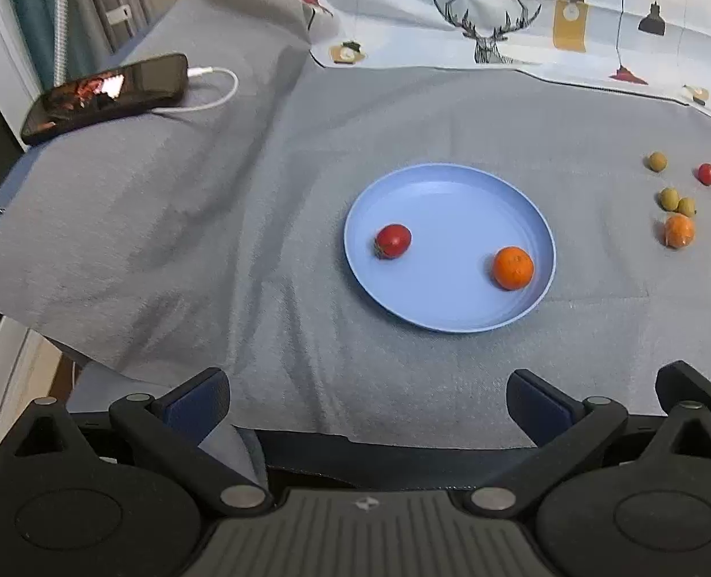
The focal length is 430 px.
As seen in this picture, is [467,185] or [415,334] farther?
[467,185]

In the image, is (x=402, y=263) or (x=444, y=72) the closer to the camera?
(x=402, y=263)

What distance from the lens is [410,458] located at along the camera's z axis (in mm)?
313

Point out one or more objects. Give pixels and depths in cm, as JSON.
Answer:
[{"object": "black phone", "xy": [105, 96], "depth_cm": 29.5}, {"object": "blue plate", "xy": [449, 199], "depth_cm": 42.5}, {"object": "printed white sheet", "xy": [555, 24], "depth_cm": 57.7}, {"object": "orange", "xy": [514, 268], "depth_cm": 35.4}, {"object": "small red tomato", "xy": [706, 173], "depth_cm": 43.0}]

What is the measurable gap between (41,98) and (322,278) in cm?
33.3

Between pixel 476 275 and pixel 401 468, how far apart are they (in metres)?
0.182

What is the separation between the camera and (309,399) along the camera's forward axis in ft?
1.092

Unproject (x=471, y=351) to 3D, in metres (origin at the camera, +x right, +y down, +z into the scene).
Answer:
(0.096, 0.053, 0.343)

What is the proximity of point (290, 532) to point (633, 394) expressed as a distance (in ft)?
1.176

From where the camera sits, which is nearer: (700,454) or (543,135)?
(700,454)

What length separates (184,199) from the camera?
31.9 cm

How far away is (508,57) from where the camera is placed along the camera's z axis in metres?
0.595

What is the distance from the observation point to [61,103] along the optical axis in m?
0.291

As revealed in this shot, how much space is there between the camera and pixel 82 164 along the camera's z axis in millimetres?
265

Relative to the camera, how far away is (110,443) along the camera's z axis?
3.39 inches

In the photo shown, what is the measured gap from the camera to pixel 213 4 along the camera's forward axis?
0.391 meters

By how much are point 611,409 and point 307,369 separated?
278 mm

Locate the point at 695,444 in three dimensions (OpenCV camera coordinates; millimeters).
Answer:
(76, 37, 69)
